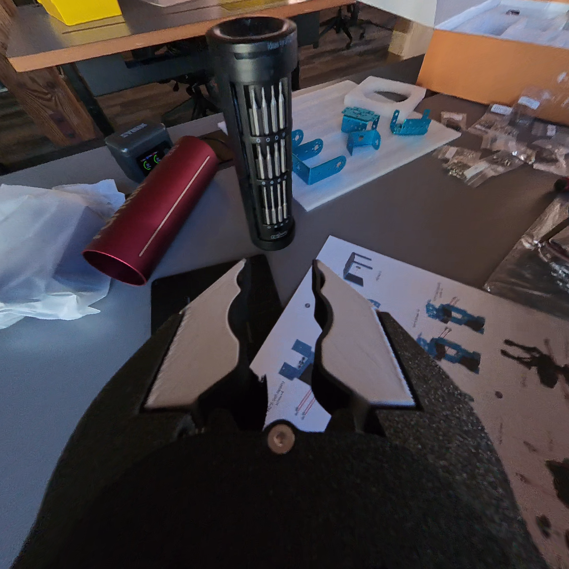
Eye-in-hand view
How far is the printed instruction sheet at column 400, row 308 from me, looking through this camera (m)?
The camera is 0.24 m from the printed instruction sheet at column 400, row 308.
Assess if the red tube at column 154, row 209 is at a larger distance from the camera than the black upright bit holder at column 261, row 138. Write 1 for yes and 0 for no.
1
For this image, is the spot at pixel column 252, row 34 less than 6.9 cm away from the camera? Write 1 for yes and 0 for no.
0
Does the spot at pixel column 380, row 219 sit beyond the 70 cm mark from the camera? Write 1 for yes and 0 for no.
0
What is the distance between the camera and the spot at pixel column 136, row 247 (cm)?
23 cm or so.
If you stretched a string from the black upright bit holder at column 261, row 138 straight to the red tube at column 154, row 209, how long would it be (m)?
Around 0.14 m.
